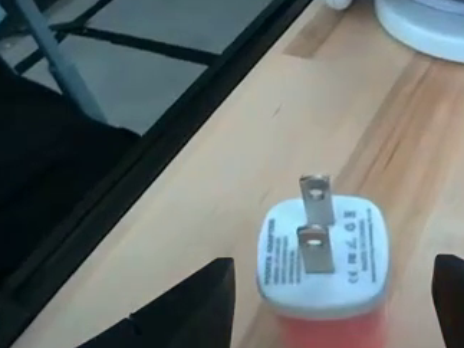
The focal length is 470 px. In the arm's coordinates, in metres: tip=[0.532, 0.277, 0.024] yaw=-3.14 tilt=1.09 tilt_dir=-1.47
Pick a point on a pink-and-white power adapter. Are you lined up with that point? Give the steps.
Pink-and-white power adapter: pixel (323, 239)
Where the gripper would land if lowered straight down: (346, 280)
Gap right in the image: about -0.003 m
Gap up in the image: about 0.002 m
Image right, in the arm's axes = (cos(yaw), sin(yaw)) = (cos(-3.14), sin(-3.14)) = (-1.000, -0.002)
Image up, in the arm's axes = (-sin(yaw), cos(yaw)) = (0.002, -1.000)
Move = gap right * image right + gap up * image up = -0.003 * (-1.000, -0.002) + 0.002 * (0.002, -1.000) = (0.003, -0.002) m
Target = tip + move = (0.532, 0.277) + (0.003, -0.002) = (0.535, 0.275) m
Length of the move = sqrt(0.003^2 + (-0.002)^2) = 0.004 m
Lined up (within 0.02 m)? 0.004 < 0.02, so yes
